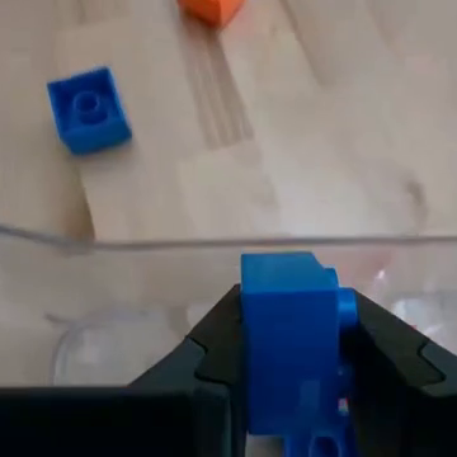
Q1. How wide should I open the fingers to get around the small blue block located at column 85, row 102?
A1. 3.2 centimeters

